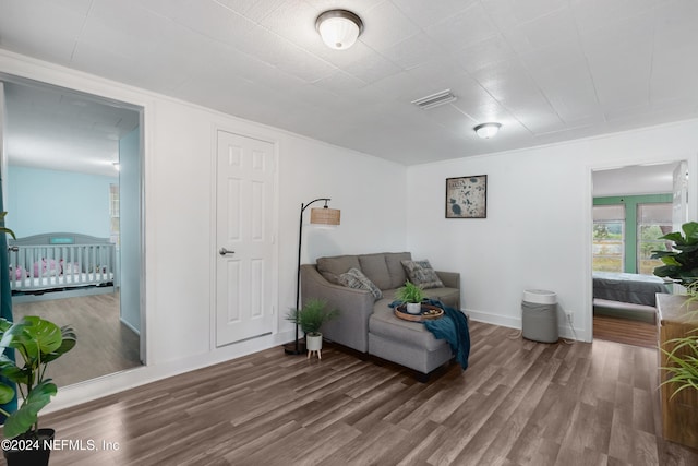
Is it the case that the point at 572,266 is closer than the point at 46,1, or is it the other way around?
the point at 46,1

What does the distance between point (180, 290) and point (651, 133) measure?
5192 mm

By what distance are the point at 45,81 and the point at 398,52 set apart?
2537 mm

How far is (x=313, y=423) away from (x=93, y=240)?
719 cm

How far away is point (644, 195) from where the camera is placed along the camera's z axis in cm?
745

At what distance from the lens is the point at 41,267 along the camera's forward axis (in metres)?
5.71

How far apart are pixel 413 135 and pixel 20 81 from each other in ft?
11.6

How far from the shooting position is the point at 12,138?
4.25 metres

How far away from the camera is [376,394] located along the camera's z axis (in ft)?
8.40

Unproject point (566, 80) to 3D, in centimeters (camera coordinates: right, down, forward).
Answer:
(167, -117, 241)

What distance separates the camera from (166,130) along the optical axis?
2832mm

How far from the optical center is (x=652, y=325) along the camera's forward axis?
14.6 feet

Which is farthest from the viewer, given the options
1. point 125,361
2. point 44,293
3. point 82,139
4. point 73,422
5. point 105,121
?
point 44,293

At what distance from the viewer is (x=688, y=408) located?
197 cm

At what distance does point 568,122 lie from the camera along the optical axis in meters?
3.32

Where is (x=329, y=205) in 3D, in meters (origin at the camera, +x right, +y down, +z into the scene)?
(-0.26, -0.37, 4.25)

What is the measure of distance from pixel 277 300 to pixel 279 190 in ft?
4.22

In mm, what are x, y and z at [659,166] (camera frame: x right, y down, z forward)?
(5130, -1100, 5180)

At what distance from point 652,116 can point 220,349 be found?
4931mm

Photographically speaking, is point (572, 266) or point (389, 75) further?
point (572, 266)

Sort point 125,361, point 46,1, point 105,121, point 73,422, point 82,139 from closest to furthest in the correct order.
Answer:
point 46,1 < point 73,422 < point 125,361 < point 105,121 < point 82,139

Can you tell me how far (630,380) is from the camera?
2.81 m

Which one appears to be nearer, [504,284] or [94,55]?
[94,55]
